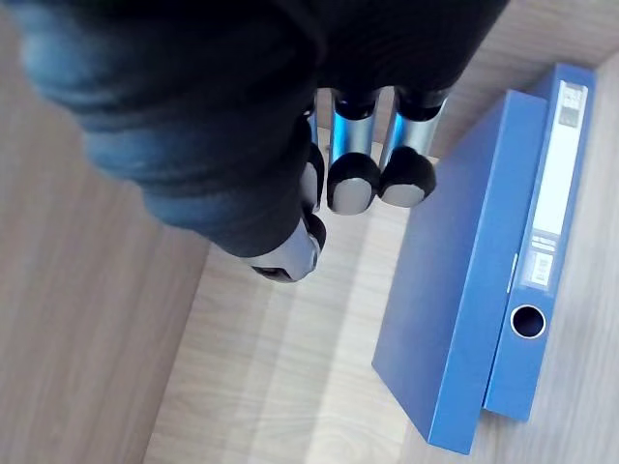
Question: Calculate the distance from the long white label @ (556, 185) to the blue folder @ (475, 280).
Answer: 9.7 cm

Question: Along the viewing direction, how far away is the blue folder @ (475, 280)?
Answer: 23.2 cm

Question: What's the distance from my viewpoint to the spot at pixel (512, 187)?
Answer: 23.7 cm

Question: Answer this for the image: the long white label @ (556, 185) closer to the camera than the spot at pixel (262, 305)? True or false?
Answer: true

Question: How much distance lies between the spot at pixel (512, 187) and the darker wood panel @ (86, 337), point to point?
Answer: 37.3 cm

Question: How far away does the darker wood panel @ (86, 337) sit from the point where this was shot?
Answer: 24.4 cm

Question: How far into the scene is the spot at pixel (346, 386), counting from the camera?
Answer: 41.9 cm

